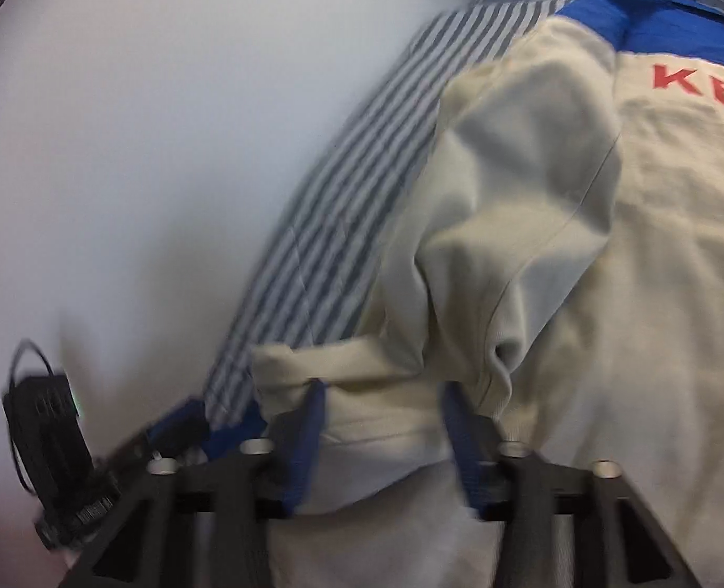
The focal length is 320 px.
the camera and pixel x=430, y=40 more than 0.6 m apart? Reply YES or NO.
NO
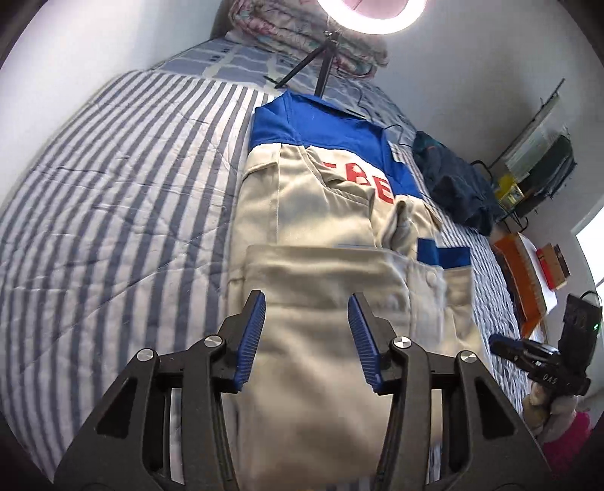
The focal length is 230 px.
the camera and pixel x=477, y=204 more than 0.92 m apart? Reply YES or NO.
NO
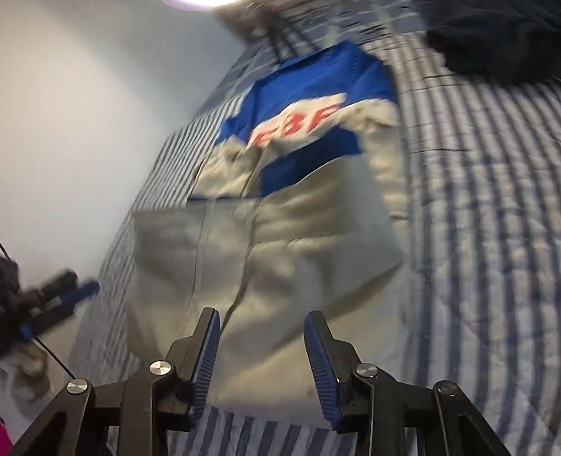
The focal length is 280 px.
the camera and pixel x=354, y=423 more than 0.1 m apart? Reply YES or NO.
NO
